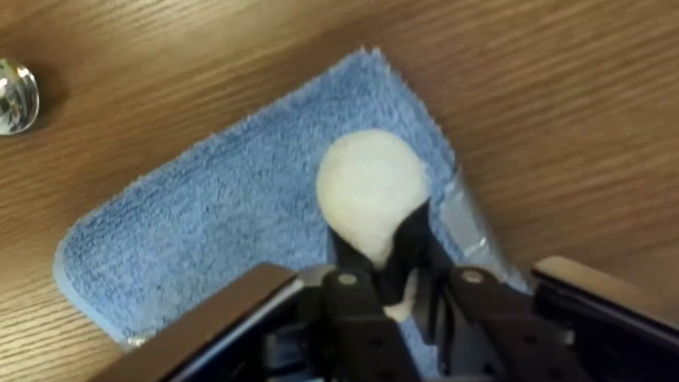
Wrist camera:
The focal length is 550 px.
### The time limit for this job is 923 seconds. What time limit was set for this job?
The time limit is 923 seconds.

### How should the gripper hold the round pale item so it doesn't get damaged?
Gently, with a light squeeze

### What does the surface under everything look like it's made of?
It looks like wood, or a wood-grain finish.

### Work out how far the spot at pixel <126, 320> is from the towel at <230, 206>.
3.1 in

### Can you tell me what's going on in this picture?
A dark gripper is at a rounded whitish object over a blue cloth on a brown wood-grain surface, with a shiny item at the left edge.

### Given the towel at <230, 206> and the spot at pixel <418, 380>, return the one farther from the camera.
the towel at <230, 206>

